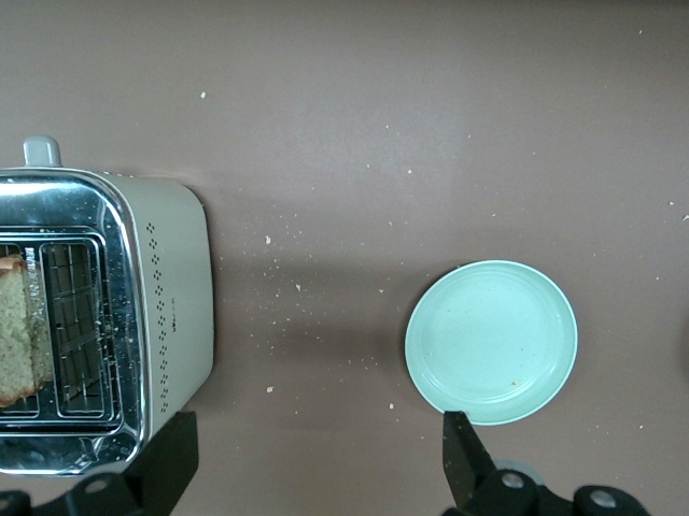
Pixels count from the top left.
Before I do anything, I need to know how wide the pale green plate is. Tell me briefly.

Approximately 20 cm.

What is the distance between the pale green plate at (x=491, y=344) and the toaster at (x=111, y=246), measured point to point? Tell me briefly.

Estimated: 41 cm.

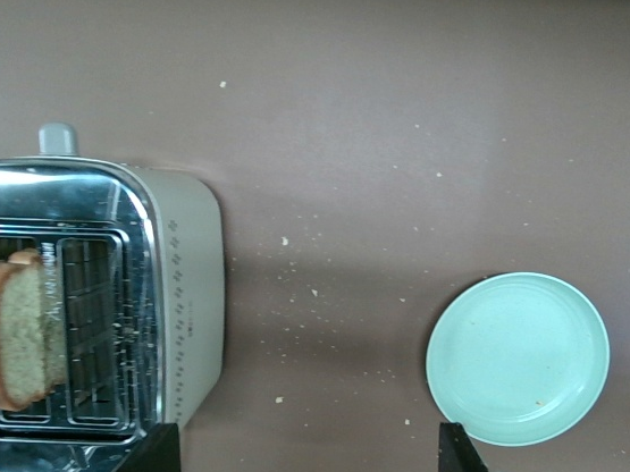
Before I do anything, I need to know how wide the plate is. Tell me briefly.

Approximately 20 cm.

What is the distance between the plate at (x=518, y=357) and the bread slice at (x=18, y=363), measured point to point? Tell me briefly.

Estimated: 47 cm.

